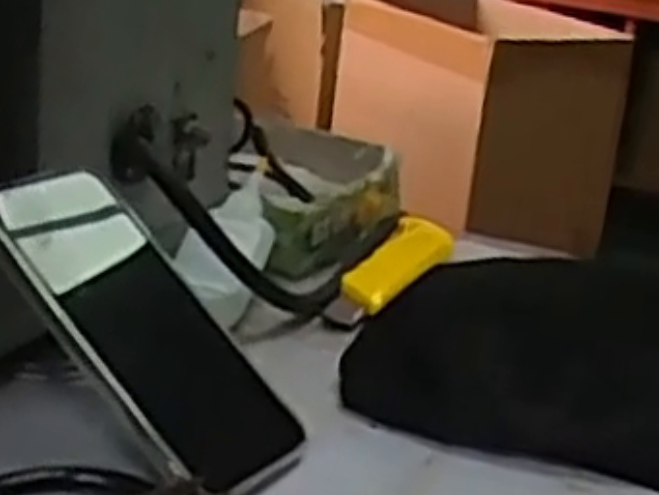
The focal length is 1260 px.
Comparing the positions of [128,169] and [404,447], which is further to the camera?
[128,169]

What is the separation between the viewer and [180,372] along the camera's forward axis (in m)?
0.531

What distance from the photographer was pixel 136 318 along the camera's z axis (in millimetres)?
529

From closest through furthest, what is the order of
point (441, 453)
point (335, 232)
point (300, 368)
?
point (441, 453) < point (300, 368) < point (335, 232)

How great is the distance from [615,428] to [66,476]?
9.32 inches

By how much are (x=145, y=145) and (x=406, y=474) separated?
21.6cm

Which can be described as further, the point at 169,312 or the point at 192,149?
the point at 192,149

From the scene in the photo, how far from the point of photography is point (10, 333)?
0.581 meters

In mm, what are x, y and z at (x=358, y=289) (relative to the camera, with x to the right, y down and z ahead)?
(17, 24, 722)

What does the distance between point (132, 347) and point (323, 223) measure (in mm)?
266

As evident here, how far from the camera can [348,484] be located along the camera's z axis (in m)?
0.535

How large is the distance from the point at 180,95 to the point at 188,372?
0.205m

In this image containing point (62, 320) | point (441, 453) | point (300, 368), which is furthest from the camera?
point (300, 368)

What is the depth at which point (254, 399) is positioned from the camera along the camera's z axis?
0.550 meters

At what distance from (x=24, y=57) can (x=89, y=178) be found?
6.3 centimetres

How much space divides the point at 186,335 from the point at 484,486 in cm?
14.2

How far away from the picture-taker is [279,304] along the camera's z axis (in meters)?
0.677

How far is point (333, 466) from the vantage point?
1.800ft

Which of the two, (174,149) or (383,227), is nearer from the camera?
(174,149)

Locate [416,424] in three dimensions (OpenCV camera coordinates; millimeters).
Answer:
(40, 81, 584)

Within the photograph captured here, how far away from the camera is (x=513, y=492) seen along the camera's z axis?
1.761ft

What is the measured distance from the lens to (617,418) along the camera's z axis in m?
0.560

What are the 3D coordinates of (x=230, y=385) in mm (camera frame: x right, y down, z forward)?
(-42, 59, 543)
